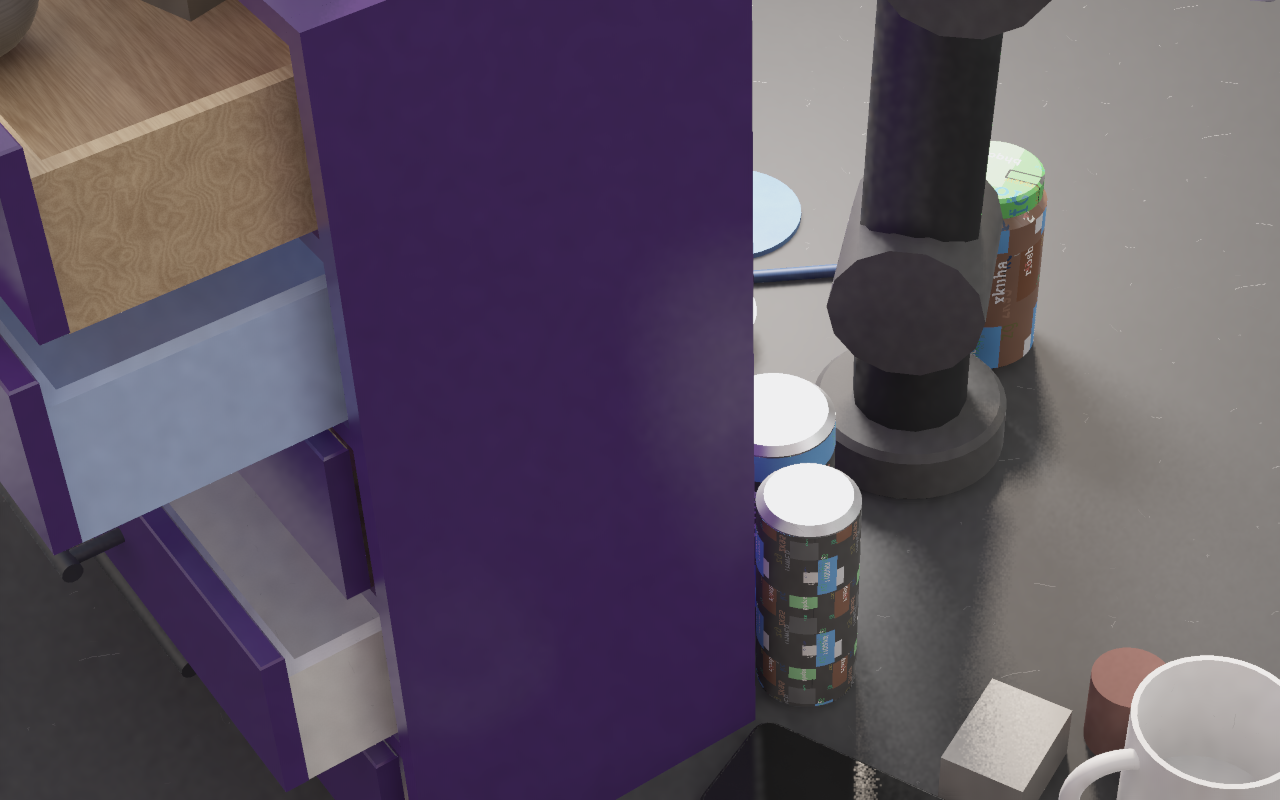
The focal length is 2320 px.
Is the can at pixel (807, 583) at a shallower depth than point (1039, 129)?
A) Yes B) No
A
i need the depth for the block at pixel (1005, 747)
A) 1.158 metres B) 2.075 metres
A
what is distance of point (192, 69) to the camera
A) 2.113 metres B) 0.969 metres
B
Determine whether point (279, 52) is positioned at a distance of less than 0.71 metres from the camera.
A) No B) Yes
A
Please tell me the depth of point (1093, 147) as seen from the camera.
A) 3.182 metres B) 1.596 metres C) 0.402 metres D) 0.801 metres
B
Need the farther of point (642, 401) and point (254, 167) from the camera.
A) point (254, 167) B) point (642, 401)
B
